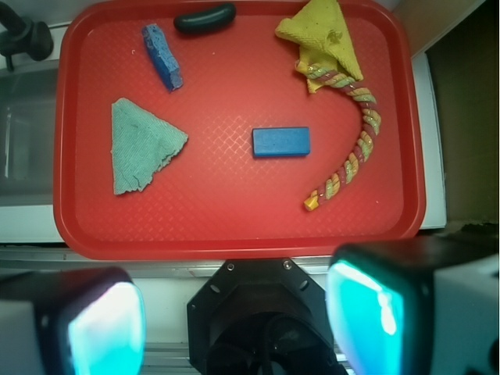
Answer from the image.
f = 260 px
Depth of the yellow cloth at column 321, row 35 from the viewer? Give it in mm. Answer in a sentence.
In camera coordinates, the yellow cloth at column 321, row 35 has a depth of 263 mm.

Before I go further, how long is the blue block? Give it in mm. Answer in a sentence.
The estimated length of the blue block is 62 mm.

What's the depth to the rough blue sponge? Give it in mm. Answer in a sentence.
The depth of the rough blue sponge is 269 mm.

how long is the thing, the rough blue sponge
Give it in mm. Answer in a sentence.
Lengthwise, the rough blue sponge comes in at around 74 mm.

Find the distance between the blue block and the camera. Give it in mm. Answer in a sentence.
The distance from the camera to the blue block comes out to 277 mm.

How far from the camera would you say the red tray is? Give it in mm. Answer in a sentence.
The camera is separated from the red tray by 288 mm.

